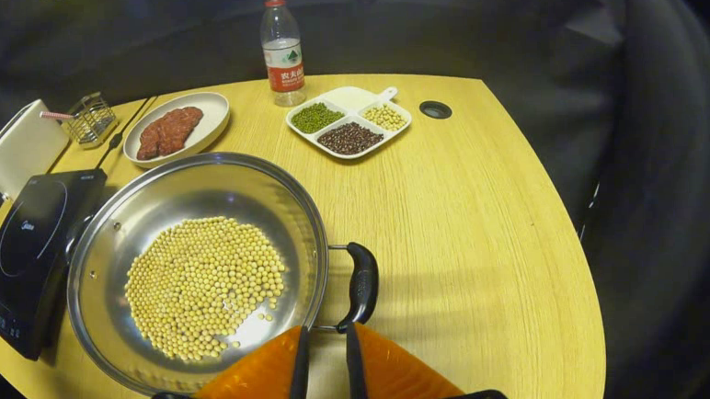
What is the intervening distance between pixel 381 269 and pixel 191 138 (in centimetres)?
39.0

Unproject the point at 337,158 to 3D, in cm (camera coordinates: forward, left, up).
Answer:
(39.2, 2.3, 6.2)

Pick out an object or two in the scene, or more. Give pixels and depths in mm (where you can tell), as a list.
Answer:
- steel pot (136,210): 272 mm
- black induction cooktop (30,256)

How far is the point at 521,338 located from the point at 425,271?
12.8 centimetres

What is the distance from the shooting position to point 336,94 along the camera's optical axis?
48.0 centimetres

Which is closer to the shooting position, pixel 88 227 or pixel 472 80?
pixel 88 227

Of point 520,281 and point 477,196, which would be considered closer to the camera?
point 520,281

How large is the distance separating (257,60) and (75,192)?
1.498 feet

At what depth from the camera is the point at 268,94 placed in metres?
0.528

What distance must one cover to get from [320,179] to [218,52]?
0.432 meters

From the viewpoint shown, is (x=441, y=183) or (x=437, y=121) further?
(x=437, y=121)

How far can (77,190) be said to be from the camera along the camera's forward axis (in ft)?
0.939

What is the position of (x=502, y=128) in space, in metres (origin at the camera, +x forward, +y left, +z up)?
(0.434, -0.247, 0.133)

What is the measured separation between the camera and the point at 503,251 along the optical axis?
28.8cm

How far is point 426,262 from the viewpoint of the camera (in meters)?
0.284

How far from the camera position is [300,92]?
47.4cm

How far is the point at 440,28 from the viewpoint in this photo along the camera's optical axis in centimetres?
46.9

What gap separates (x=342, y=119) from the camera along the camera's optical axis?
41.8 cm
